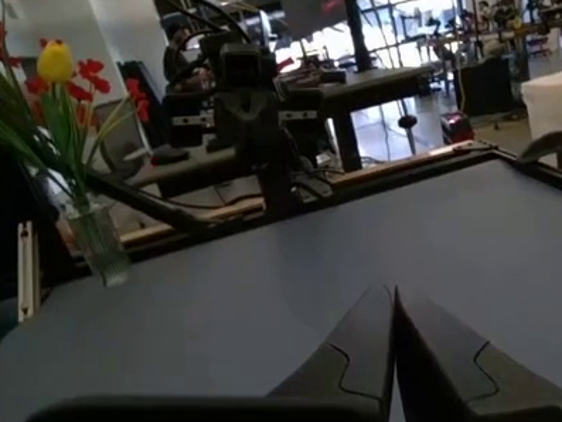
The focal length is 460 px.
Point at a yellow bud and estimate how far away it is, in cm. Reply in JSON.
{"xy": [55, 60], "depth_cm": 52.4}
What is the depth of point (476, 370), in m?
0.065
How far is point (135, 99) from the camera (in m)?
0.665
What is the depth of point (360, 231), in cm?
62.9
